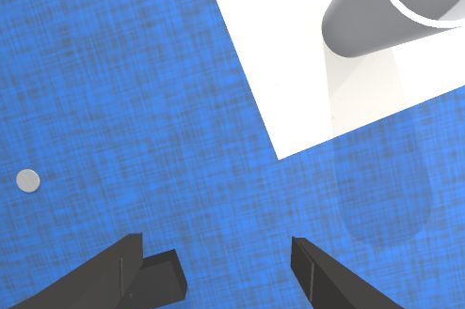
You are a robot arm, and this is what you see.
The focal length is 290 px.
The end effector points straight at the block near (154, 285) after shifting 5.4 cm left and 7.4 cm down.
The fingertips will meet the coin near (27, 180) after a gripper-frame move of 17.1 cm left, 1.3 cm up and 12.5 cm forward.
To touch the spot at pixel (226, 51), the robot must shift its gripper 0.7 cm right, 12.3 cm up and 12.3 cm forward.
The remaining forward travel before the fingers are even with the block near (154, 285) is 10.3 cm.
